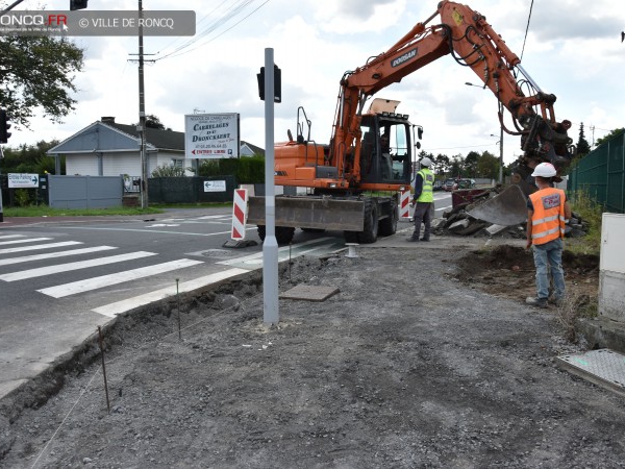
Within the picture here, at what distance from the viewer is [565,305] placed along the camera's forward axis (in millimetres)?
5837

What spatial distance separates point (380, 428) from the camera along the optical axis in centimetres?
368

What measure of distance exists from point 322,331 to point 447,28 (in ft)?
28.2

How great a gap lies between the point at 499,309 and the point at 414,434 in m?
3.45

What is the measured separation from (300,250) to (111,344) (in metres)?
6.90

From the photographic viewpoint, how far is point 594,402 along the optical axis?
13.2 feet

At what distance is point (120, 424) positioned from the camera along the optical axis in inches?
153

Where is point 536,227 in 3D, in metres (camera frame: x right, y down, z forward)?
(2.71, -0.08, 6.92)

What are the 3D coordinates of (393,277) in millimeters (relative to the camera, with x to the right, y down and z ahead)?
(1215, 649, 8647)

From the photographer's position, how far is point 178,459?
3.41 meters

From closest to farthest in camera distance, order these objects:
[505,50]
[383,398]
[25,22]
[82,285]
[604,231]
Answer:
[383,398] → [604,231] → [82,285] → [505,50] → [25,22]

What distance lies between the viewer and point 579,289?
7817mm

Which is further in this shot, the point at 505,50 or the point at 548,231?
the point at 505,50

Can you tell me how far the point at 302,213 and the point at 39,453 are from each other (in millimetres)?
9160

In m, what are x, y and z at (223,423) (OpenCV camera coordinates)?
(-0.59, 1.25, 3.82)

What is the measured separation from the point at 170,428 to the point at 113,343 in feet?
7.97

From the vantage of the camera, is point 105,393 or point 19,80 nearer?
point 105,393

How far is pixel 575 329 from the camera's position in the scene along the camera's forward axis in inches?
209

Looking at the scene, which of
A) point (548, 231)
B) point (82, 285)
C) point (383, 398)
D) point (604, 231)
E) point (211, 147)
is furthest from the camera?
point (211, 147)

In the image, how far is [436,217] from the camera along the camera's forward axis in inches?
906

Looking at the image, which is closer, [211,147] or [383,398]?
[383,398]

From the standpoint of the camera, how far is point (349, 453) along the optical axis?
11.1ft

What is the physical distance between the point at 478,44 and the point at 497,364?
339 inches
